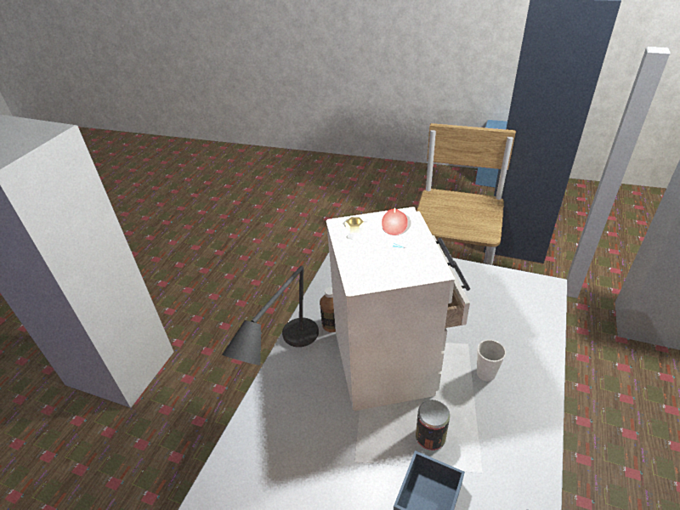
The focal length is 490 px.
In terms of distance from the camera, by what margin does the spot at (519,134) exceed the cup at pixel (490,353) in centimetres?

Around 114.0 cm deeper.

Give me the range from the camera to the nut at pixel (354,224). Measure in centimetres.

The nut at pixel (354,224) sits about 114.5 cm away.

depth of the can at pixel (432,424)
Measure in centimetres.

110.9 cm or so.

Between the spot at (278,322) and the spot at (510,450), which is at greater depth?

I'd go with the spot at (278,322).

